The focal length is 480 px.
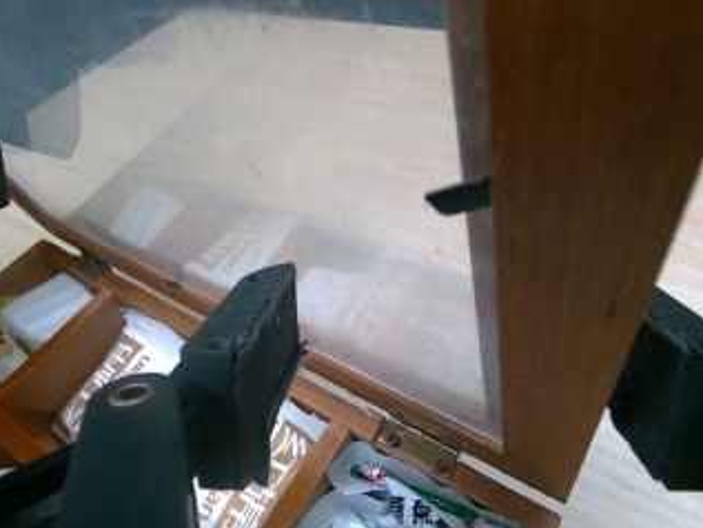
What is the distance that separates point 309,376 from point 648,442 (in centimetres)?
11.1

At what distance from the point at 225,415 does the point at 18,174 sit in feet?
0.644

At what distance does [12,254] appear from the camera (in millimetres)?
338

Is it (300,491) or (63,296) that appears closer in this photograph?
(300,491)

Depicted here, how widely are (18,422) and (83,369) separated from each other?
0.029 meters

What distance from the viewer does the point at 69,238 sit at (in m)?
0.239

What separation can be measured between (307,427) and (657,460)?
114 mm

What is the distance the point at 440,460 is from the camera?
0.135m

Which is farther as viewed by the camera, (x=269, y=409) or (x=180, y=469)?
(x=269, y=409)

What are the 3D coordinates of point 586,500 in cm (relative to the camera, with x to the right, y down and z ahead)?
(8.4, 8.5, 16.4)

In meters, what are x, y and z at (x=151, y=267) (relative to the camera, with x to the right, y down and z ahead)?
(-0.080, 0.001, 0.201)

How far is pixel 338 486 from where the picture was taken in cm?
14.3

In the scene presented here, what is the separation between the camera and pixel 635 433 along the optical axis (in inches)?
2.93

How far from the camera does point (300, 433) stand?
16.5 cm

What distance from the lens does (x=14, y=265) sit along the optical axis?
0.797 ft

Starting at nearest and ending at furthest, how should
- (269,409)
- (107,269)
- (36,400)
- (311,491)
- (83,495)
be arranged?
(83,495) → (269,409) → (311,491) → (36,400) → (107,269)

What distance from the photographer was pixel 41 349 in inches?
7.96

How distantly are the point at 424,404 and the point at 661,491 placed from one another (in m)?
0.104

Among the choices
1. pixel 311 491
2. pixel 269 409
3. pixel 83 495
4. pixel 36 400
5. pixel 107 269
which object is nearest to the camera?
pixel 83 495

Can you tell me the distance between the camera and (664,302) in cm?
7.4

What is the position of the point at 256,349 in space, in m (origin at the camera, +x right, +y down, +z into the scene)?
(-0.014, 0.013, 0.075)

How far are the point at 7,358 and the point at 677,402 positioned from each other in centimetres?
27.1
